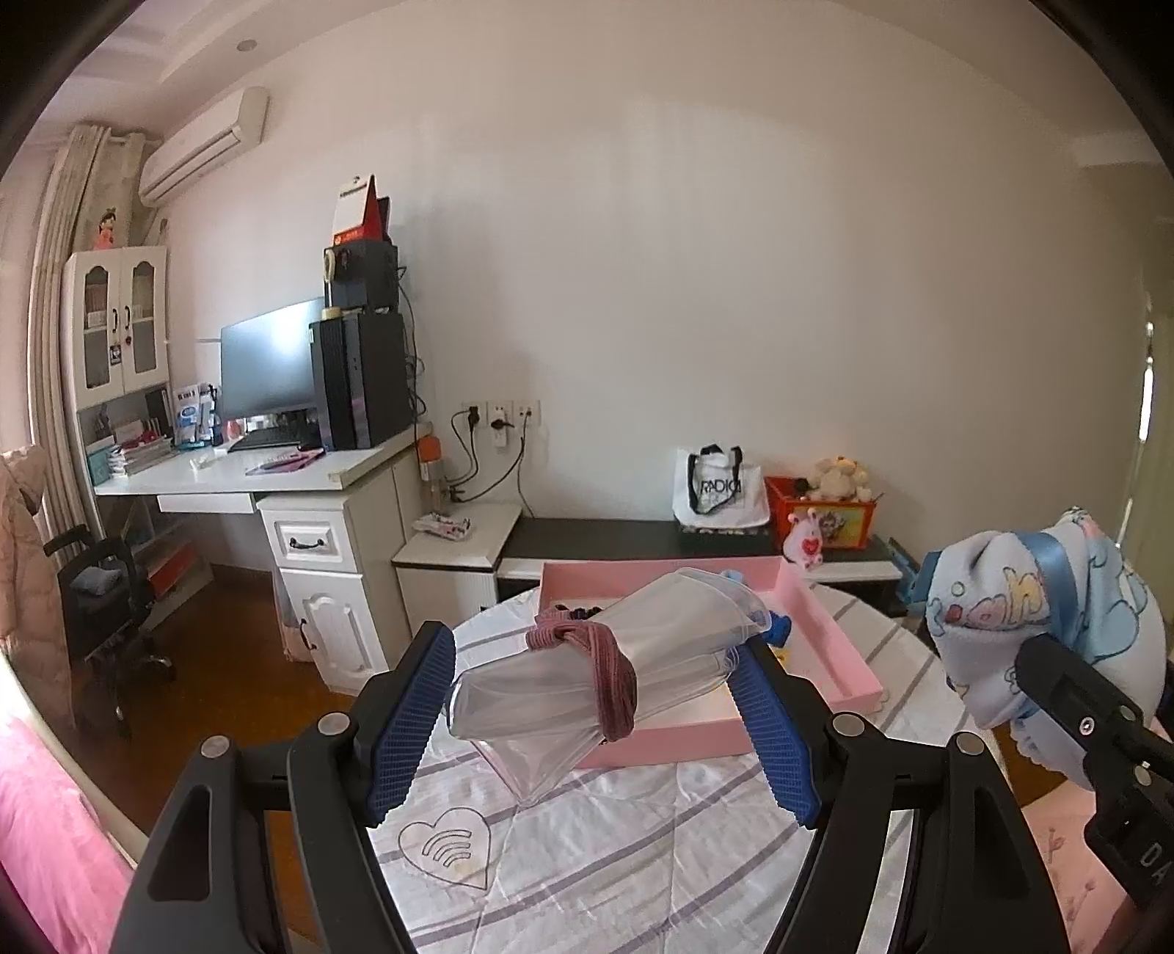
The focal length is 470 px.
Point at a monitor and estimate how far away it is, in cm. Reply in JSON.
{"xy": [266, 372], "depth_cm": 136.3}
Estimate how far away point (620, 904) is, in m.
0.23
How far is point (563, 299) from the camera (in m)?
1.38
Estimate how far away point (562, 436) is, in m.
1.56
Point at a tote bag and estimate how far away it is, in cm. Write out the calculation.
Position in the image: (719, 492)
Edges: (673, 487), (764, 487)
Size in pixels = 764 - 673 = 91 px
Physical size ≈ 30.2 cm
Depth = focal length * physical size / size in pixels = 470 * 30.2 / 91 = 156.0 cm
